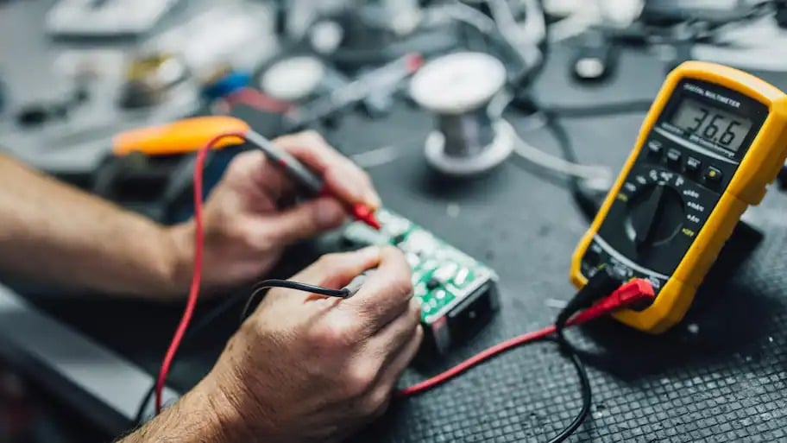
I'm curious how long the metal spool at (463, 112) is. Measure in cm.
9.0cm.
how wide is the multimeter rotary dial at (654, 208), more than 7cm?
No.
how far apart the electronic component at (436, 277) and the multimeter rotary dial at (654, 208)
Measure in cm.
14.0cm.
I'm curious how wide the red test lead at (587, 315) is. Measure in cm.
0.4cm.
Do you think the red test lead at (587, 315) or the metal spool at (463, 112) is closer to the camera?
The red test lead.
